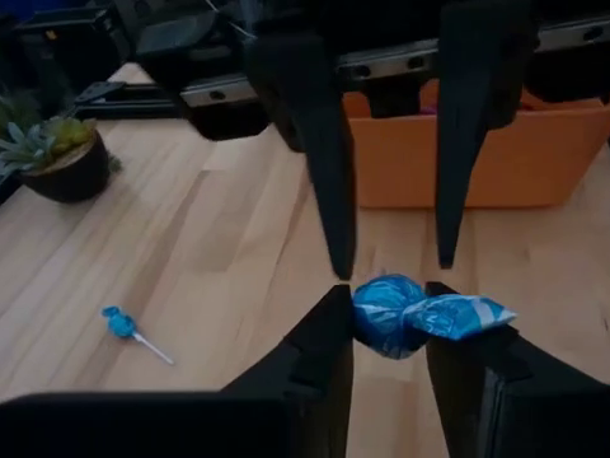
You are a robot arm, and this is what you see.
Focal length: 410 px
[request] Need depth of the spot at column 482, row 195 from the camera. No need to be exact. Reply in plain English.
[reply] Its depth is about 38 cm.
[request] Depth difference? the spot at column 38, row 82 vs. the spot at column 71, row 319. No need to be exact. Reply in plain English.
[reply] About 204 cm.
[request] Which of these is closer to the viewer: the spot at column 553, row 136 or the spot at column 50, row 235? Reply in plain English.
[reply] It looks like the spot at column 553, row 136 is nearer.
[request] What distance separates the spot at column 71, row 205 from the camera? No need to be exact. Reply in plain English.
[reply] Approximately 52 cm.
[request] In the actual world, the spot at column 128, row 87 is how far from the spot at column 482, row 195? No need to be exact. Reply in plain English.
[reply] approx 58 cm
[request] distance camera the spot at column 128, row 87
No need to be exact. Reply in plain English.
[reply] It's 69 cm away.
[request] I want to know how far the spot at column 553, row 136 is from the spot at column 71, row 205. No need to be exact. Reply in plain English.
[reply] Roughly 53 cm in a straight line.
